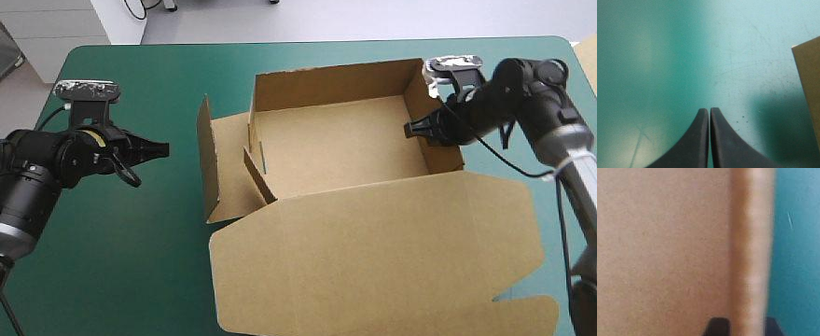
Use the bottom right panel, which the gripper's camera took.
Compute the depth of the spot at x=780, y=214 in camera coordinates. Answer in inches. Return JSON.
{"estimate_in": 10.6}
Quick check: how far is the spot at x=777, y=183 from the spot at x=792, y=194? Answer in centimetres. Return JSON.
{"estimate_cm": 1.2}
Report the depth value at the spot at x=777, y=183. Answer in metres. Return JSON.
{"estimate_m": 0.270}
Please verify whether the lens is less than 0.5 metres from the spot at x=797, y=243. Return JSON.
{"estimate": true}
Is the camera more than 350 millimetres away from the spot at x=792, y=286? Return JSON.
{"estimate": false}
